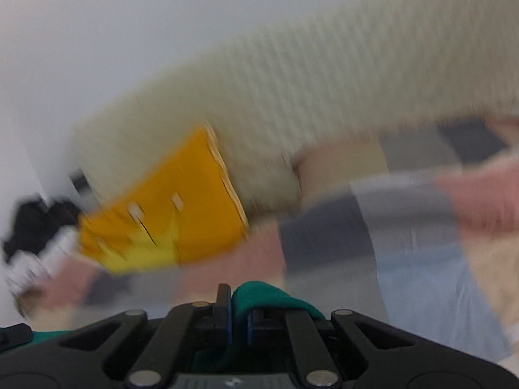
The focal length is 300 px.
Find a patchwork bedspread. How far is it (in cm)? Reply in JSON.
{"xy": [450, 258], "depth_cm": 38.1}
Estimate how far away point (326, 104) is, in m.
0.718
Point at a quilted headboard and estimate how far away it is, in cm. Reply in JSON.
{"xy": [391, 61], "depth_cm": 62.1}
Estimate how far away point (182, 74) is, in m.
0.794
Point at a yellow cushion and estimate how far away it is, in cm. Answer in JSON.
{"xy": [185, 214], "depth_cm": 75.7}
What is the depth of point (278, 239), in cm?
54.5
